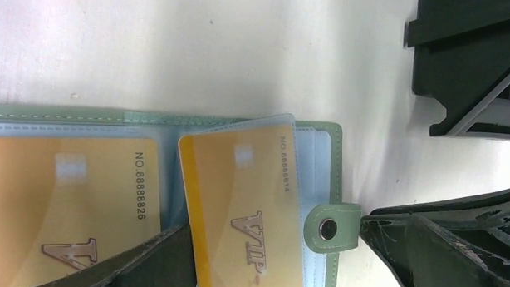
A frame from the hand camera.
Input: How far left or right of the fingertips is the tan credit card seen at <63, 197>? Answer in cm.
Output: I'd say 8.0 cm left.
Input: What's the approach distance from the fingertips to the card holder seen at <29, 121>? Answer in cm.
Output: I'd say 1.2 cm.
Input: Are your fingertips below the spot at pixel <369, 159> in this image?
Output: Yes.
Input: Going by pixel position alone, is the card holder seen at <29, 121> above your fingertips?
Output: Yes.
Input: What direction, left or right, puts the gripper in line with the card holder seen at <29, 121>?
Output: It's left for the card holder seen at <29, 121>.
